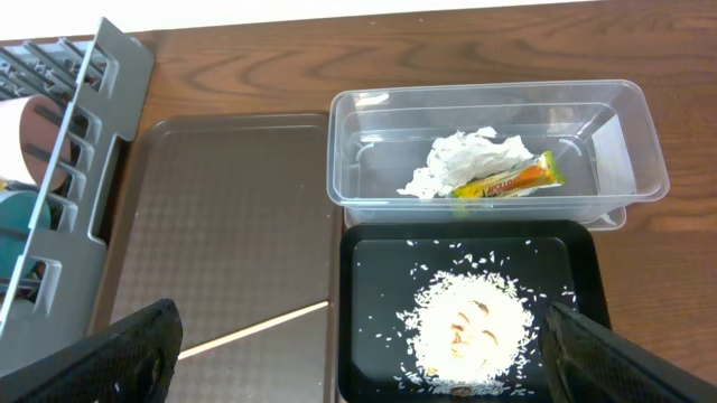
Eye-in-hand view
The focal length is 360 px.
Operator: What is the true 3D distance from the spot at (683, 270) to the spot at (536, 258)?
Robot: About 154 millimeters.
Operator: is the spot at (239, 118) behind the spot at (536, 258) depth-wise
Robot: Yes.
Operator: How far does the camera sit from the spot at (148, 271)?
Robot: About 459 millimeters.
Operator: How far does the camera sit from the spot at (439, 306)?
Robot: About 406 millimeters.
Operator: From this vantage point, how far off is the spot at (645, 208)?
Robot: About 420 millimeters.
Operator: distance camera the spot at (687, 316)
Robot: About 378 millimeters.
